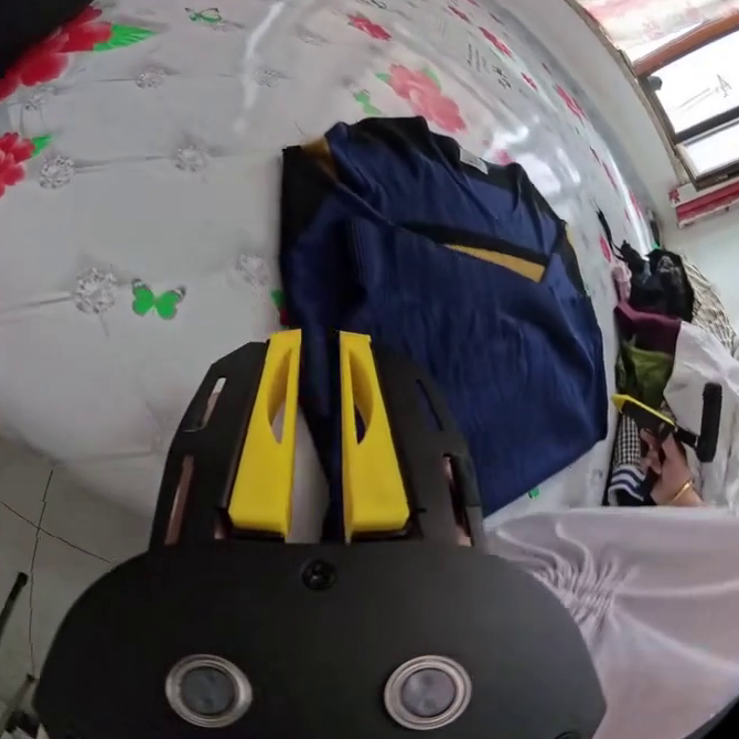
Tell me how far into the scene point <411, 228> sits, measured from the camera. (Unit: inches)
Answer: ~12 in.
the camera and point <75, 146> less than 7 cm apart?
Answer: No.
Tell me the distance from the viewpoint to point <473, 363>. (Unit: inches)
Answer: ~14 in.
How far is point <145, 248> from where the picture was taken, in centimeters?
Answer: ~19 cm.
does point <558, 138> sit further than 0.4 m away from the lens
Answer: Yes.
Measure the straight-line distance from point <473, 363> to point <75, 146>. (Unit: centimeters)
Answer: ~47 cm.
